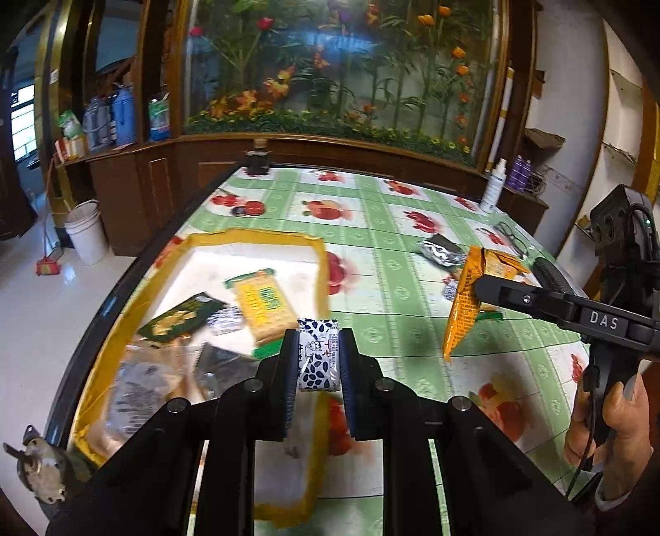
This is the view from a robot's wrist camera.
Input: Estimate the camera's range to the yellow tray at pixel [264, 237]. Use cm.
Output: 31.7 centimeters.
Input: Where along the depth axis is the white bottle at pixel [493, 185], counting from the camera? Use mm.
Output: 585 millimeters.
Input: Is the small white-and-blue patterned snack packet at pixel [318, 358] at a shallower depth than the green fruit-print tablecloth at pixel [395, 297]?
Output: Yep.
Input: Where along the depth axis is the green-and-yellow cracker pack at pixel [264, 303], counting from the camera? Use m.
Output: 0.252 meters.
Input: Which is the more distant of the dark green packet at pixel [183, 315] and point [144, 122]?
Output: Point [144, 122].
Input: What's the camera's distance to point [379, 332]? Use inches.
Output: 10.4 inches.
